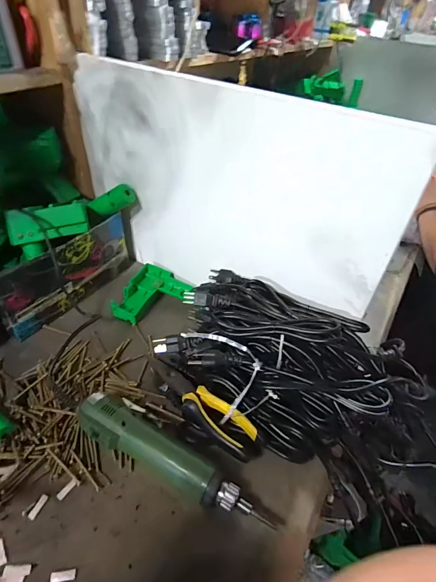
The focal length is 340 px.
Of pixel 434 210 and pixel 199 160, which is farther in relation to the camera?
pixel 434 210

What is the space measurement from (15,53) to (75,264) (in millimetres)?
299

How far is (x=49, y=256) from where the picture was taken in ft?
1.594

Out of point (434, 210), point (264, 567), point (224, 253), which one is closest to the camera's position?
point (264, 567)

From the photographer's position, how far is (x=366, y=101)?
48.93 inches

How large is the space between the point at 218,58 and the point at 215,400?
2.436 ft

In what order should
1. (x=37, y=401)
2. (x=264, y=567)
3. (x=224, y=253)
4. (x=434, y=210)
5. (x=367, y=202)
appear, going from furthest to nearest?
1. (x=434, y=210)
2. (x=224, y=253)
3. (x=37, y=401)
4. (x=367, y=202)
5. (x=264, y=567)

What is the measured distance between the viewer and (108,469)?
0.386 m

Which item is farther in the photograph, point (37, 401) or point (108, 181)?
point (108, 181)

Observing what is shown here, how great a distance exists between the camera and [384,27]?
5.053 ft

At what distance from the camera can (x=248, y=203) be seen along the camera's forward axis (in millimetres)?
467

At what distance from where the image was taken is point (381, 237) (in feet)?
1.235

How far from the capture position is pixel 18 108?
54.7 centimetres

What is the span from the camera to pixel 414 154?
320 mm

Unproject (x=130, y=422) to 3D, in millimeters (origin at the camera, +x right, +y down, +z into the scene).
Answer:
(-100, 149, 387)

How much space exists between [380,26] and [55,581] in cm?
210.3

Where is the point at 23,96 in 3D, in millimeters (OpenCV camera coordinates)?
(-330, -330, 579)

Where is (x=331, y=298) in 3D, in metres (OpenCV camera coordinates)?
(0.152, 0.010, 0.457)

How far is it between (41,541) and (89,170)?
533 mm

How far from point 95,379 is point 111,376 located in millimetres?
22

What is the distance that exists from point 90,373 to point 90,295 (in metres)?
0.174

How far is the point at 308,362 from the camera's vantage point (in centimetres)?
42.6

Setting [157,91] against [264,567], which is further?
[157,91]
